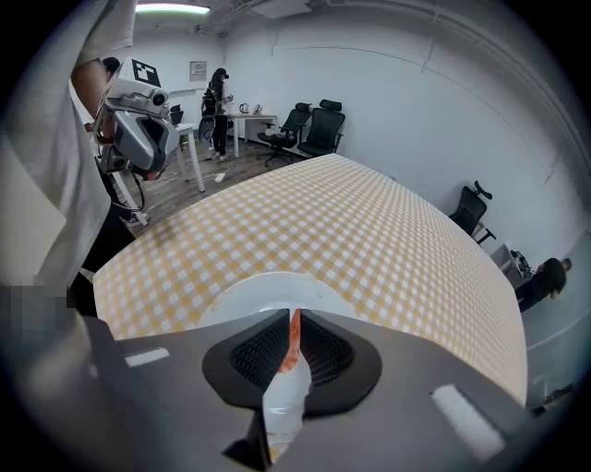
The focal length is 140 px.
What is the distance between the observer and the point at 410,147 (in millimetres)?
1418

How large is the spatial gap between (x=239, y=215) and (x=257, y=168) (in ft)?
6.969

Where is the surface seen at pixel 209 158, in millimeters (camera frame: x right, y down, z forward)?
(-1572, -1436, 2104)

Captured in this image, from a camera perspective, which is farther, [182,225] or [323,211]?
[323,211]

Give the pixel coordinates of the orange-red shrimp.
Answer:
(294, 343)

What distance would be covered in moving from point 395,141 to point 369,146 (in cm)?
39.1

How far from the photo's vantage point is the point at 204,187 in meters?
1.488

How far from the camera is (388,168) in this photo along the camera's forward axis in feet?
5.850

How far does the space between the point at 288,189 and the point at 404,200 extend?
367 millimetres

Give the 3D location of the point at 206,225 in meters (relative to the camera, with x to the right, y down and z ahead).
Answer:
(-0.129, -0.017, 0.181)

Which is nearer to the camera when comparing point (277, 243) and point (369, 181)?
point (277, 243)

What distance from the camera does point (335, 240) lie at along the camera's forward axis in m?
0.202

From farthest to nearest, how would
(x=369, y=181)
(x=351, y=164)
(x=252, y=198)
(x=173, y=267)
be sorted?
(x=351, y=164), (x=369, y=181), (x=252, y=198), (x=173, y=267)

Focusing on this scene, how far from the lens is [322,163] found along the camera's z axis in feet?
1.375

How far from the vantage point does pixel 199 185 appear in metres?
1.316

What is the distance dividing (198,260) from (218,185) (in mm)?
1771

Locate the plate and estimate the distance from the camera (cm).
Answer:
[268, 288], 13.3 cm

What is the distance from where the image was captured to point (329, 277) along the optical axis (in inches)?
6.26

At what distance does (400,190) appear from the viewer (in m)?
0.412
